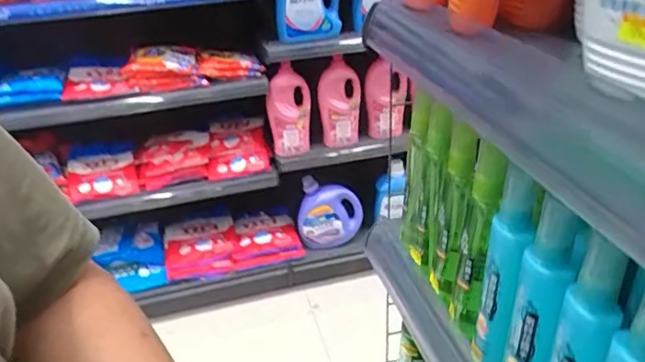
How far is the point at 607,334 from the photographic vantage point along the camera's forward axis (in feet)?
0.919

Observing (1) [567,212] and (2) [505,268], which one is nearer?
(1) [567,212]

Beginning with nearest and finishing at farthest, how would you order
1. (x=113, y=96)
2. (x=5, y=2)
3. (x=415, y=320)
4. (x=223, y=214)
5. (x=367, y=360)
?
1. (x=415, y=320)
2. (x=5, y=2)
3. (x=113, y=96)
4. (x=367, y=360)
5. (x=223, y=214)

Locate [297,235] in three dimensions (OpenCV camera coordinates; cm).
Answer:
(-9.0, 19.5, 191.0)

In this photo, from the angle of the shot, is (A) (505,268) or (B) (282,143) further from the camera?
(B) (282,143)

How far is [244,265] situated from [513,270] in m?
1.579

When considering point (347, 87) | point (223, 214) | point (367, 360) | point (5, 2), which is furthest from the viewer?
point (223, 214)

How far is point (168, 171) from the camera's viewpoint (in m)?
1.675

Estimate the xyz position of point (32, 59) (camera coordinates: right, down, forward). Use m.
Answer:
(-0.827, -0.347, 1.525)

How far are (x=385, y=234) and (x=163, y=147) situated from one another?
49.46 inches

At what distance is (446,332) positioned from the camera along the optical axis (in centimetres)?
45.0

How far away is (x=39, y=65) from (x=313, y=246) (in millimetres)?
1032

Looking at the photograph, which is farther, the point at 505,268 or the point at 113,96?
the point at 113,96

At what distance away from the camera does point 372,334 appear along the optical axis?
1816mm

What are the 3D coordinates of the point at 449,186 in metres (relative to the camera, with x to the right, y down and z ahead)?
(0.101, 0.004, 0.426)

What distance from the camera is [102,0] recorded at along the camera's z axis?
4.359 ft

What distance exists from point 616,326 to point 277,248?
1654mm

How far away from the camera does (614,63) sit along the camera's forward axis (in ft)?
0.802

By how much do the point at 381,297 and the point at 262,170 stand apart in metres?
0.595

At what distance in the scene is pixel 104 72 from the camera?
4.946ft

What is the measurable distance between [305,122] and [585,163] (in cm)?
142.0

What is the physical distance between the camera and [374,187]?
6.164 feet

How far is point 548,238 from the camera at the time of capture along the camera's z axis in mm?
317
